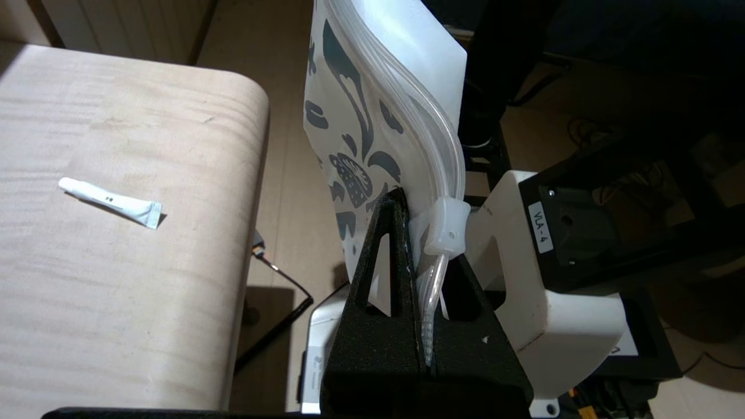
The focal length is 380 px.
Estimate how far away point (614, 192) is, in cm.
150.8
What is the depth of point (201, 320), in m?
0.253
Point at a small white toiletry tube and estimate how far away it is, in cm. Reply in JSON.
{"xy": [110, 202], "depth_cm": 26.4}
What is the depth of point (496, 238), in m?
0.333
